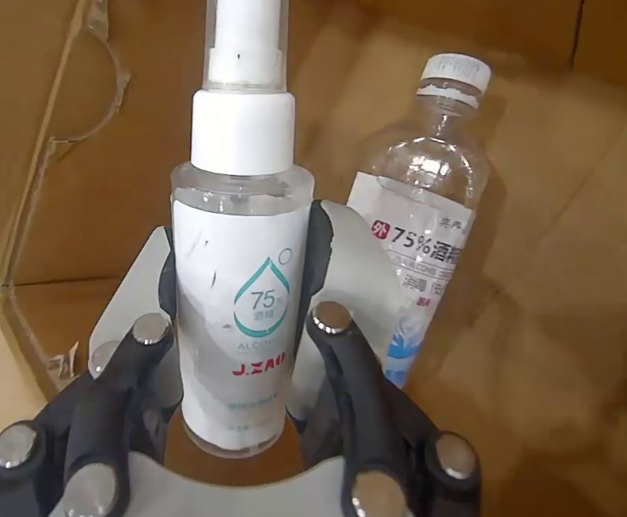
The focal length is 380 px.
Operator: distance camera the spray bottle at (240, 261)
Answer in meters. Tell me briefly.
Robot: Depth: 0.099 m.
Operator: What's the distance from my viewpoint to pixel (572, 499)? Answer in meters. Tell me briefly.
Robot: Around 0.199 m.
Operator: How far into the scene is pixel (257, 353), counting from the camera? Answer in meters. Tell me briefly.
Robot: It's about 0.112 m away.
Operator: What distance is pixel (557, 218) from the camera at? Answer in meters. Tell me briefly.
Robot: I'd estimate 0.197 m.
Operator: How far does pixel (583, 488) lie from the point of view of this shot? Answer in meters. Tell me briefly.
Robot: Close to 0.196 m.
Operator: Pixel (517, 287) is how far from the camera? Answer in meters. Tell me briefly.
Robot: Somewhere near 0.206 m.
